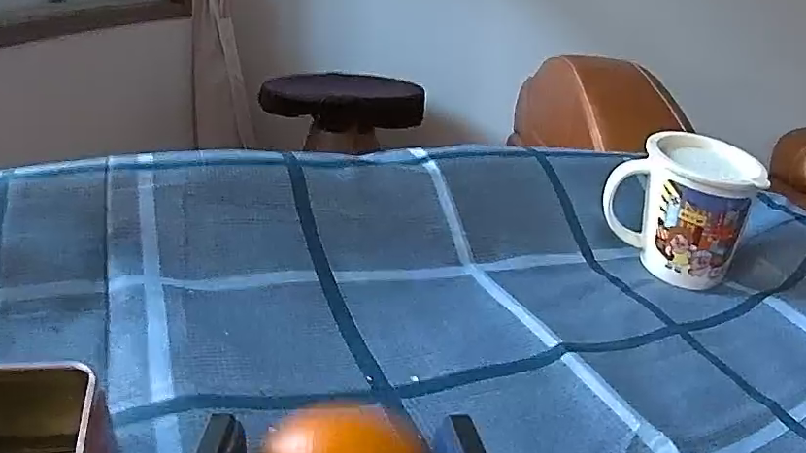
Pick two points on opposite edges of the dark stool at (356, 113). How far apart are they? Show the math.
True size ≈ 57.1 cm
Endpoints: (267, 113), (424, 113)
Size in pixels = 424 - 267 = 157 px
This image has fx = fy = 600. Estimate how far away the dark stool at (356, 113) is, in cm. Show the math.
Depth = focal length × true size / size in pixels = 600 × 57.1 / 157 = 218.2 cm
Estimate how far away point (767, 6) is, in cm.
188.7
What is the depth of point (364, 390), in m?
0.285
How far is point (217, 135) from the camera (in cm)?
248.2
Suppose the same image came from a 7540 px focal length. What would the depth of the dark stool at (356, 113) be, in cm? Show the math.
Depth = focal length × true size / size in pixels = 7540 × 57.1 / 157 = 2742.3 cm
